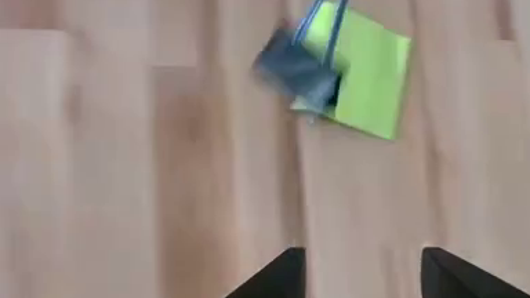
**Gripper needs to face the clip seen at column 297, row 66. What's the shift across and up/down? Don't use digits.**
Left by three centimetres and up by three centimetres

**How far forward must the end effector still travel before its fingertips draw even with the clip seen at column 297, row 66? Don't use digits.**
Twenty centimetres

